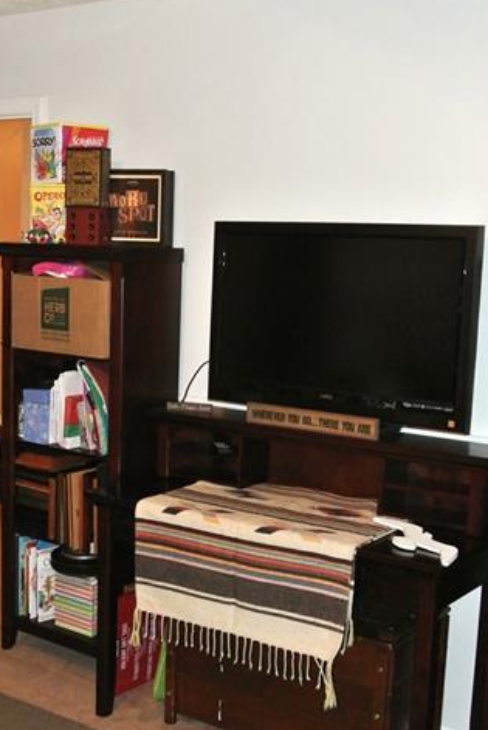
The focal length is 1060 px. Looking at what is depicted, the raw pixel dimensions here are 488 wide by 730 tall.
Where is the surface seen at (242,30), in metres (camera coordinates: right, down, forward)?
(-0.01, -1.15, 3.68)

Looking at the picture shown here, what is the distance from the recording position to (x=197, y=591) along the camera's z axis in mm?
3128

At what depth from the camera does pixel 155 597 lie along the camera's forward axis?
3.21m

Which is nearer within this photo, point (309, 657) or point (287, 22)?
point (309, 657)

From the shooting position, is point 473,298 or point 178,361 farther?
point 178,361

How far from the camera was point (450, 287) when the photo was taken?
3.14 metres

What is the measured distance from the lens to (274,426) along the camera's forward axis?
3376 millimetres

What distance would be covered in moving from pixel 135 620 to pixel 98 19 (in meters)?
2.27

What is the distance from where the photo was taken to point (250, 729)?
329cm

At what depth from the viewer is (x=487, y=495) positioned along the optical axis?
3067 millimetres

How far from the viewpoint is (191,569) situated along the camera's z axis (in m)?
3.13

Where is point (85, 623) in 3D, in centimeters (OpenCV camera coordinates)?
(-58, 95, 381)

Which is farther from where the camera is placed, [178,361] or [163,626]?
[178,361]

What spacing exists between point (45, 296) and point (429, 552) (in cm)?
169

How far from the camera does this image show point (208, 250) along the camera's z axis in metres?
3.82

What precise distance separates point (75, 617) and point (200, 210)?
5.13 ft

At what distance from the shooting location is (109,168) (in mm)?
3869

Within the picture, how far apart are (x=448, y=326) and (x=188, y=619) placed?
1.17 metres

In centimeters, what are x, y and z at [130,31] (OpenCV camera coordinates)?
(-42, -124, 398)

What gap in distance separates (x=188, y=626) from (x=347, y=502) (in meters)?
0.63

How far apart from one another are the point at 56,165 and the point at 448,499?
6.22 feet
